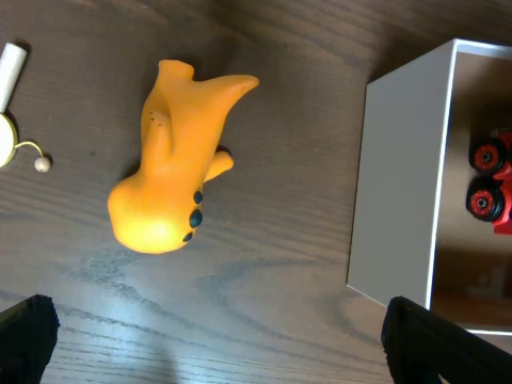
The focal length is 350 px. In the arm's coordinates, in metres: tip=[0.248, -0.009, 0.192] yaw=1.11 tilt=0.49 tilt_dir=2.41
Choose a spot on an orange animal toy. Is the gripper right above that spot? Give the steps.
Orange animal toy: at (156, 197)
Where the gripper would land: (182, 243)
Gap right in the image ≈ -0.018 m
Gap up in the image ≈ 0.031 m
Image right, in the arm's axes = (cos(yaw), sin(yaw)) = (cos(1.11), sin(1.11)) = (0.445, 0.896)
Image up, in the arm's axes = (-sin(yaw), cos(yaw)) = (-0.896, 0.445)
Move = gap right · image right + gap up · image up = -0.018 · (0.445, 0.896) + 0.031 · (-0.896, 0.445) = (-0.036, -0.002) m
Goal = tip + move = (0.248, -0.009) + (-0.036, -0.002) = (0.212, -0.011) m
Distance to move = √((-0.036)² + (-0.002)²) = 0.036 m
Lined up (within 0.02 m)? 0.036 ≥ 0.02, so no
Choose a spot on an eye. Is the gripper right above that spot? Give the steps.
Eye: at (196, 214)
Where the gripper would land: (182, 243)
Gap right in the image ≈ 0.010 m
Gap up in the image ≈ 0.020 m
Image right, in the arm's axes = (cos(yaw), sin(yaw)) = (cos(1.11), sin(1.11)) = (0.445, 0.896)
Image up, in the arm's axes = (-sin(yaw), cos(yaw)) = (-0.896, 0.445)
Move = gap right · image right + gap up · image up = 0.010 · (0.445, 0.896) + 0.020 · (-0.896, 0.445) = (-0.013, 0.018) m
Goal = tip + move = (0.248, -0.009) + (-0.013, 0.018) = (0.235, 0.009) m
Distance to move = √((-0.013)² + 0.018²) = 0.022 m
Lined up (within 0.02 m)? 0.022 ≥ 0.02, so no
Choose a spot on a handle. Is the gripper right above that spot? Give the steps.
Handle: at (6, 73)
Where the gripper would land: (182, 243)
Gap right in the image ≈ -0.136 m
Gap up in the image ≈ 0.127 m
Image right, in the arm's axes = (cos(yaw), sin(yaw)) = (cos(1.11), sin(1.11)) = (0.445, 0.896)
Image up, in the arm's axes = (-sin(yaw), cos(yaw)) = (-0.896, 0.445)
Move = gap right · image right + gap up · image up = -0.136 · (0.445, 0.896) + 0.127 · (-0.896, 0.445) = (-0.174, -0.065) m
Goal = tip + move = (0.248, -0.009) + (-0.174, -0.065) = (0.074, -0.074) m
Distance to move = √((-0.174)² + (-0.065)²) = 0.186 m
Lined up (within 0.02 m)? 0.186 ≥ 0.02, so no
